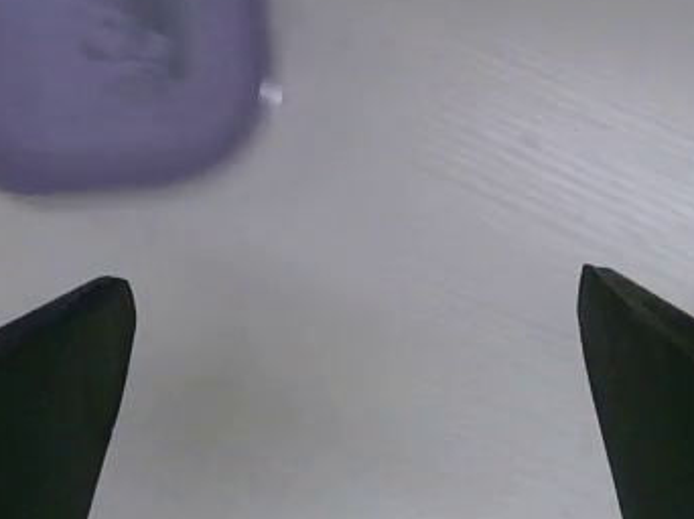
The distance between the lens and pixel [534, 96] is 334 mm.
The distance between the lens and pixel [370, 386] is 344 mm.
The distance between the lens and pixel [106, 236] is 354 mm.
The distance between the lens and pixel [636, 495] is 120 mm.
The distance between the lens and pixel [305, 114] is 344 mm.
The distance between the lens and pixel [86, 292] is 134 mm.
